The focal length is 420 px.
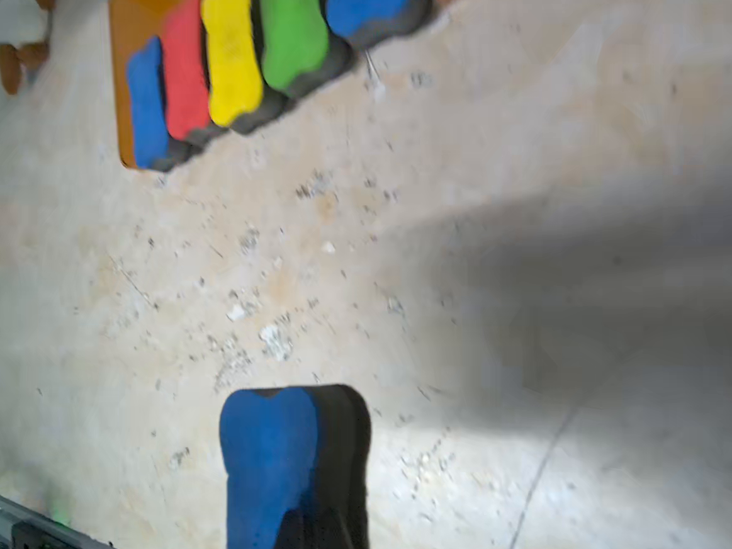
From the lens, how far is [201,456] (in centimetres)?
25.7

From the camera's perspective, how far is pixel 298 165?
0.721 ft

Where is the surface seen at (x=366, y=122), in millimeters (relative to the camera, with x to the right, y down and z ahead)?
(-2, -65, 200)

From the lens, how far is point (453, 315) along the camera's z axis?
17.9 centimetres

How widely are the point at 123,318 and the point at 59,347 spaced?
126mm

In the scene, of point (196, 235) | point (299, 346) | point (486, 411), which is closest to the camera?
point (486, 411)

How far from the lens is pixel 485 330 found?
0.173 meters

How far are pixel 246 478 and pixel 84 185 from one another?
347mm

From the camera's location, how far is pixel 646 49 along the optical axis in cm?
15.2

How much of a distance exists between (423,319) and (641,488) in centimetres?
8.6

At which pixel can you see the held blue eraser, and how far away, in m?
(265, 460), 0.094 m

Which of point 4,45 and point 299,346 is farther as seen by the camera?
point 4,45

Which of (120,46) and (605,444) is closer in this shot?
(605,444)

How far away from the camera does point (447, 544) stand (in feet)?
0.585

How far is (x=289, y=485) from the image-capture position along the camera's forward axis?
0.289 feet

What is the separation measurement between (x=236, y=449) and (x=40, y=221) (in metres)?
0.422

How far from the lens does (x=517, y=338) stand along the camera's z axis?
16.8 cm

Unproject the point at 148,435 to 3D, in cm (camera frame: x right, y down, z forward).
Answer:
(-16.0, 11.1, 28.6)
